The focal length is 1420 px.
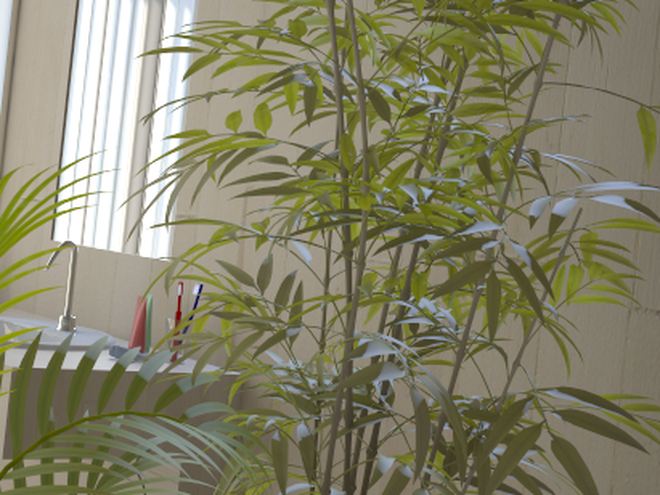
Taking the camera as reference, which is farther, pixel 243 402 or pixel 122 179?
pixel 122 179

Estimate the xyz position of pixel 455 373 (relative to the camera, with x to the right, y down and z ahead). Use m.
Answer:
(0.15, 0.15, 1.75)

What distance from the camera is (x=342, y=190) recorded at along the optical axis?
5.78 feet

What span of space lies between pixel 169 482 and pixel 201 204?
63 cm

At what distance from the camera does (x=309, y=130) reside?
288 cm

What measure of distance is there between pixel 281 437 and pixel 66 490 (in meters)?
0.39

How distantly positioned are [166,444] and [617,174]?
1.15 meters

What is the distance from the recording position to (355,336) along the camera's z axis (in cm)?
174

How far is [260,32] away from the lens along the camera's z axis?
156cm

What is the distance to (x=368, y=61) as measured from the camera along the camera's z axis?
2.74 meters

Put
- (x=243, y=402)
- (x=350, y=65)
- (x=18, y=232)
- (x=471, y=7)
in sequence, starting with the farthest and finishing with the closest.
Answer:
(x=243, y=402) > (x=350, y=65) > (x=471, y=7) > (x=18, y=232)

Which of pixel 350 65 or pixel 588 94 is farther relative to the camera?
pixel 588 94

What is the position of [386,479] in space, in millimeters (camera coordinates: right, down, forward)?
(100, 418, 2604)

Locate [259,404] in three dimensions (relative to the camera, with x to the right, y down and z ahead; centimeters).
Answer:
(-15, 32, 295)

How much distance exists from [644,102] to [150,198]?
1.52 metres

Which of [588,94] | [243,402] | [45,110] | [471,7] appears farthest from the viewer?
[45,110]

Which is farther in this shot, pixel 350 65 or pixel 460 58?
pixel 350 65

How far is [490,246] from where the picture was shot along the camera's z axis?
1.54m

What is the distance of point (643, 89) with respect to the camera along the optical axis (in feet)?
7.17

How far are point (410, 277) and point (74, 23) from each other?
221cm

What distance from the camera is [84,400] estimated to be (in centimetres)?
278

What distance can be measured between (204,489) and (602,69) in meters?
1.26

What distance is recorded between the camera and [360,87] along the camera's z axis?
1.63 meters
